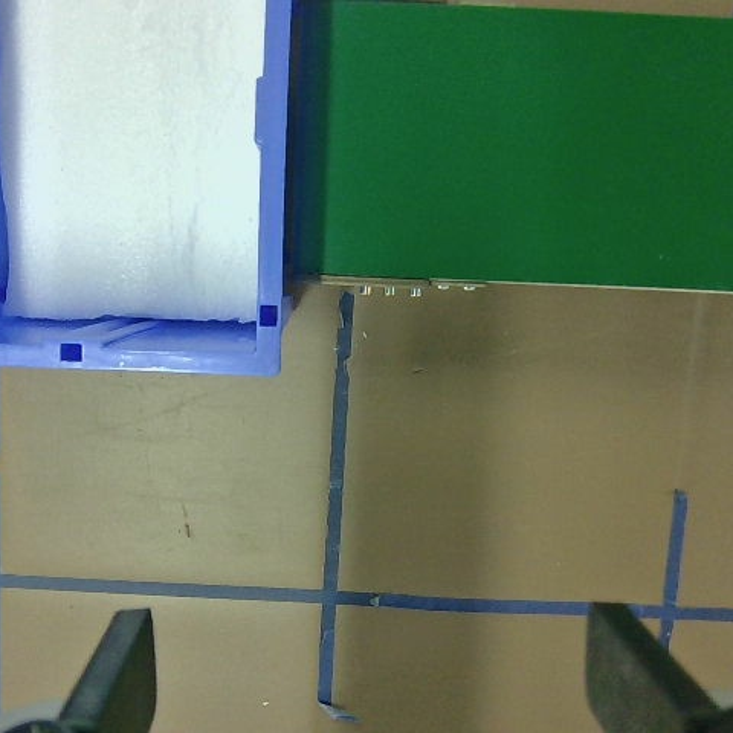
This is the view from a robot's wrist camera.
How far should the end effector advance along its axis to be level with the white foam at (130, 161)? Approximately 289 millimeters.
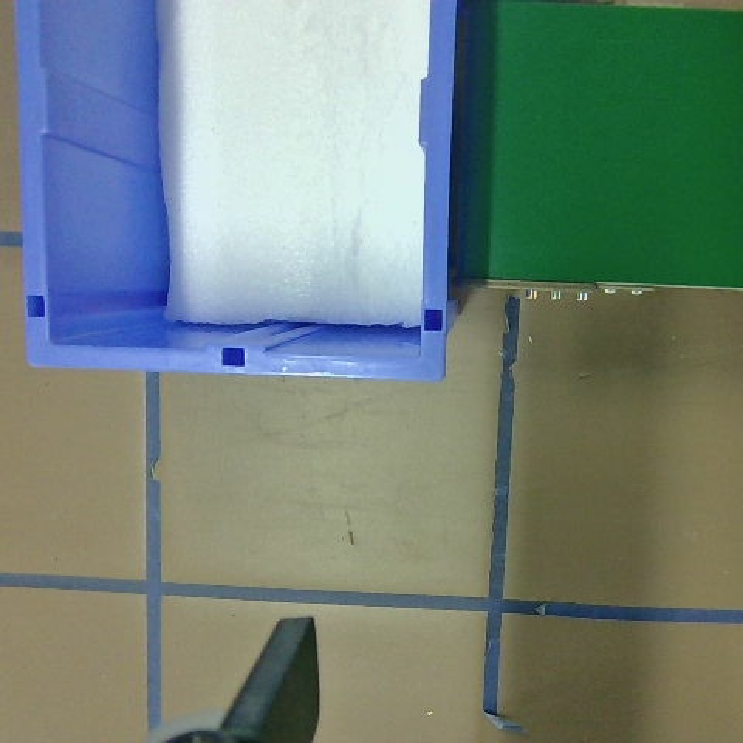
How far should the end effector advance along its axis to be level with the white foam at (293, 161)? Approximately 290 millimeters.
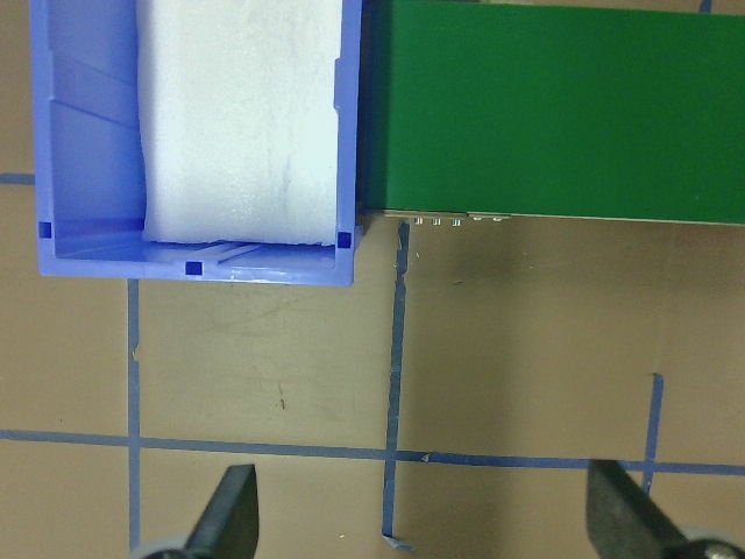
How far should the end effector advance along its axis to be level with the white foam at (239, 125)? Approximately 289 millimeters.
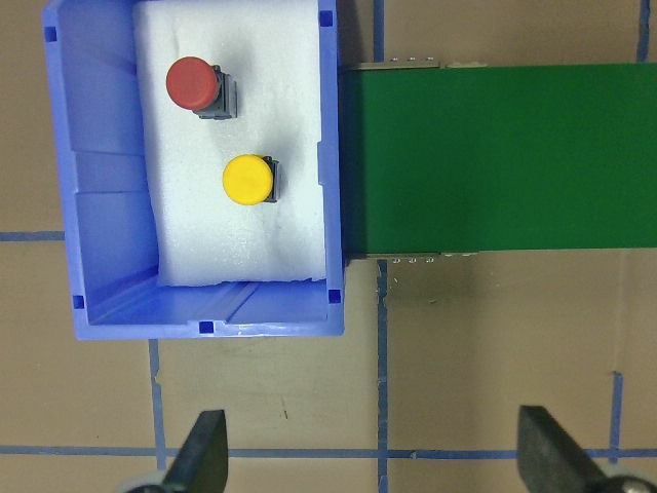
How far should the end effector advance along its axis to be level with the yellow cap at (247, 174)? Approximately 213 millimeters.
